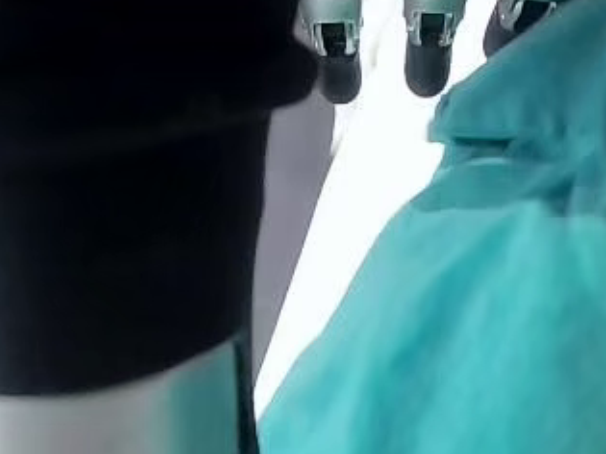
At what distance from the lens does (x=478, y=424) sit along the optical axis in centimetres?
11.5

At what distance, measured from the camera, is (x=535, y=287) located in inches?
4.56

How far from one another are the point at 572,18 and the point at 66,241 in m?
0.118

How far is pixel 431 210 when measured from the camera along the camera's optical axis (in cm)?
13.7

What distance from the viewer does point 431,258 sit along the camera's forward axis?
0.129 meters

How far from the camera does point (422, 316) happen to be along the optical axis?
0.411ft

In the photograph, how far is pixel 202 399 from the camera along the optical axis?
6.7 cm

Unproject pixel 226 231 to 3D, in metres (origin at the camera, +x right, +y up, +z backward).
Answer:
(-0.008, 0.000, -0.063)

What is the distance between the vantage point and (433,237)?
0.131 meters

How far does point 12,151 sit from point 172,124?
13mm

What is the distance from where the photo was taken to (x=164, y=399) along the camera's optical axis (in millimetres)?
64

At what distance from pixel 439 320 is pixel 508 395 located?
0.021 metres

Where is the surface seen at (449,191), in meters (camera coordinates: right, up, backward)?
(0.035, 0.009, -0.136)

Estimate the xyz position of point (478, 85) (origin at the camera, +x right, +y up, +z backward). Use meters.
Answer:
(0.042, 0.034, -0.134)

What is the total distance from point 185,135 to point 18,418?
0.110ft

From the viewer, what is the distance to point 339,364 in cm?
13.7
